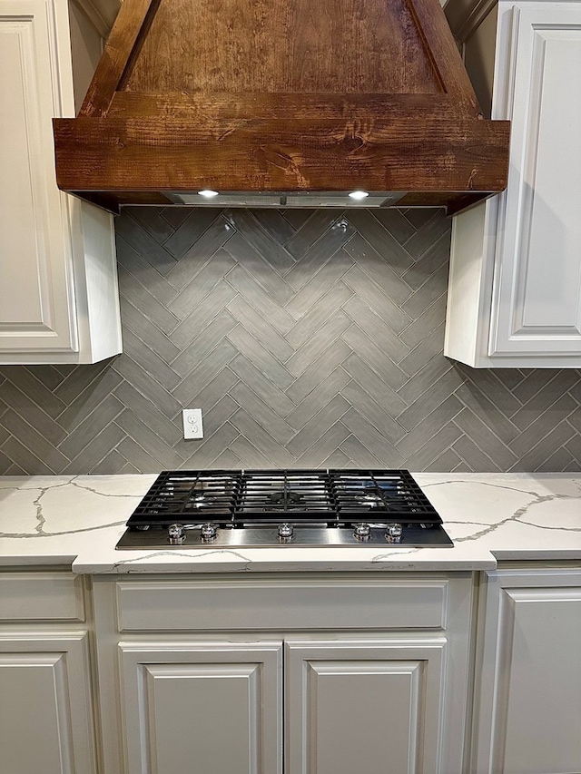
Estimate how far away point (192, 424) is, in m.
1.93
